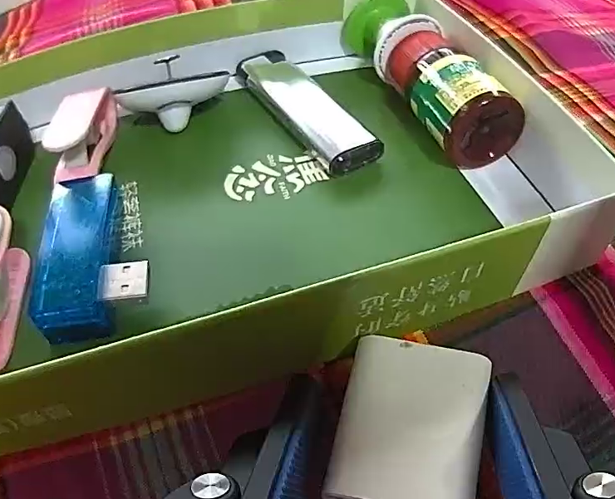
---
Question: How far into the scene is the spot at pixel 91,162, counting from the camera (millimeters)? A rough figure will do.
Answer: I'd estimate 166 mm.

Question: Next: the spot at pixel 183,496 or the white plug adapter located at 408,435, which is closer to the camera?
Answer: The nearer one is the spot at pixel 183,496.

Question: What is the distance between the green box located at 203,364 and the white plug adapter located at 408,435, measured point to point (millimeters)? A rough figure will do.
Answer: ~47 mm

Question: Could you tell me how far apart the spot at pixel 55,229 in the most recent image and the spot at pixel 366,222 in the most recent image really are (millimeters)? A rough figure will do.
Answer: Just about 95 mm.

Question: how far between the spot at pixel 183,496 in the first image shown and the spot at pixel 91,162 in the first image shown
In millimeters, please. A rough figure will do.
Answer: About 125 mm apart.

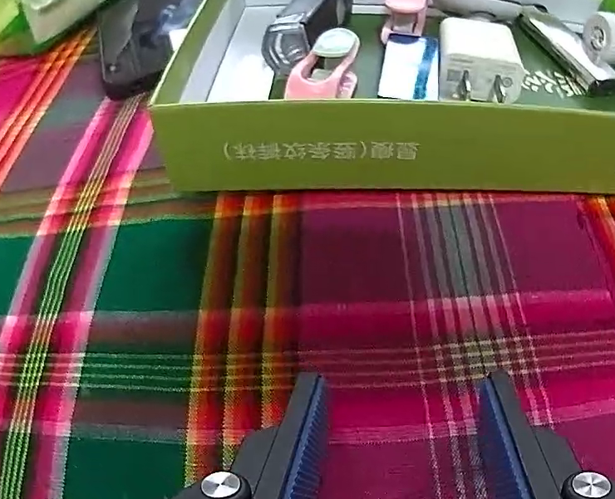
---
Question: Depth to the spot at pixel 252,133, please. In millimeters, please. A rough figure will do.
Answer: The depth is 147 mm.

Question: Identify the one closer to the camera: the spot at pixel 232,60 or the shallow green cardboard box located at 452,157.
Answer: Should be the shallow green cardboard box located at 452,157.

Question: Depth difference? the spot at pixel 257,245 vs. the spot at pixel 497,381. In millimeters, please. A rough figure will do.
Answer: by 55 mm

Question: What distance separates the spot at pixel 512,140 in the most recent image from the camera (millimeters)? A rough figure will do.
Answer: That's 141 mm.

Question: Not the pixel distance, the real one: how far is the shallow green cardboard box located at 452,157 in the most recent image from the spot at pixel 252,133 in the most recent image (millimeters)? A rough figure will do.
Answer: Around 60 mm, point to point.

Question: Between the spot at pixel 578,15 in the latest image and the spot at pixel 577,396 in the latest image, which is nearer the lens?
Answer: The spot at pixel 577,396 in the latest image is closer.

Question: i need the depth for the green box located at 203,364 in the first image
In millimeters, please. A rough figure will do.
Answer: 109 mm, roughly.

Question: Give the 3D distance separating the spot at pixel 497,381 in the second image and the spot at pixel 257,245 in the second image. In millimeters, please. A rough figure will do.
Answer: It's about 86 mm.

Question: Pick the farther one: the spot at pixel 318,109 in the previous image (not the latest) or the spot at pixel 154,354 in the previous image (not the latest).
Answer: The spot at pixel 318,109 in the previous image (not the latest) is the farther one.

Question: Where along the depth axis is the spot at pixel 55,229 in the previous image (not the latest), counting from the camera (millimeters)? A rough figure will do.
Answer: 138 mm or so.

